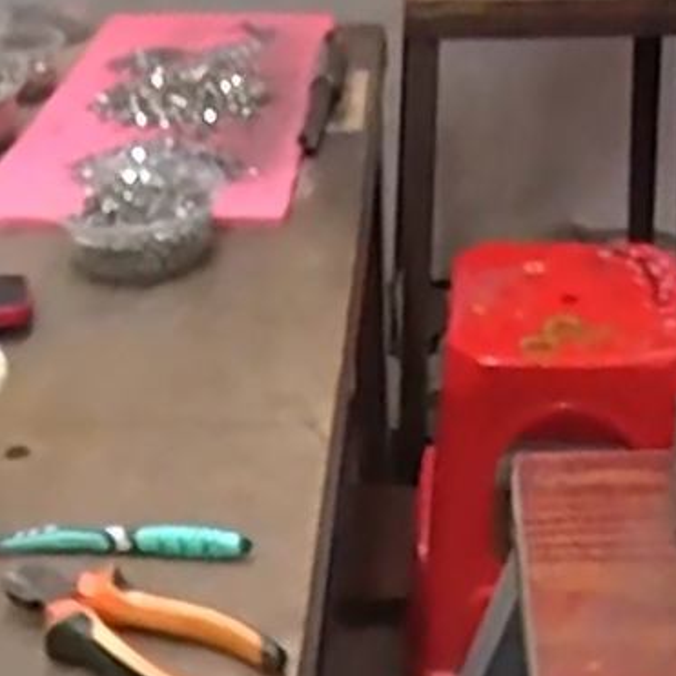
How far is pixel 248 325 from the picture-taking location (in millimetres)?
860

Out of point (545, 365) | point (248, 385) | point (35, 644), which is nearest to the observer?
point (35, 644)

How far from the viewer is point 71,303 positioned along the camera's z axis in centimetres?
93.0

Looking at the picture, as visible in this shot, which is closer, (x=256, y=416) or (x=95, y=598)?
(x=95, y=598)

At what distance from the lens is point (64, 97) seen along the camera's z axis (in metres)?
1.29

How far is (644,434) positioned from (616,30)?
2.019 ft

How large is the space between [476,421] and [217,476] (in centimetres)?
66.7

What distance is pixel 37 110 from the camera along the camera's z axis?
1305 millimetres

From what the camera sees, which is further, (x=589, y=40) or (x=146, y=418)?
(x=589, y=40)

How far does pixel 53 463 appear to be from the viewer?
0.76 m

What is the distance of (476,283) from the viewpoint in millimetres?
1427

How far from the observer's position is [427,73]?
65.37 inches

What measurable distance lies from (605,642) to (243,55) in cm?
89.2

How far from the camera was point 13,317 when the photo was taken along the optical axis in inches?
34.85

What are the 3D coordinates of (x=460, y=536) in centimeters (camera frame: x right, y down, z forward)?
(14.3, 22.9, 142.7)

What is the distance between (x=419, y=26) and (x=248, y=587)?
1102 mm

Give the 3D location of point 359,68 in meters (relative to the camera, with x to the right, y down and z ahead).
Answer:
(0.023, -0.296, 1.320)

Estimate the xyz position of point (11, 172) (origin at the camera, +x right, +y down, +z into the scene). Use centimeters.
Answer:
(-29.5, -15.2, 113.6)

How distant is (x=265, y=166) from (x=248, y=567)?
0.54 meters

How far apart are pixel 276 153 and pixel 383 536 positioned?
653 millimetres

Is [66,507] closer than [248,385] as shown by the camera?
Yes

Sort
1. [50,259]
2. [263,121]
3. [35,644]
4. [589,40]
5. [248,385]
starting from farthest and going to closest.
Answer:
[589,40]
[263,121]
[50,259]
[248,385]
[35,644]

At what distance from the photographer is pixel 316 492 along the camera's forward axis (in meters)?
0.74
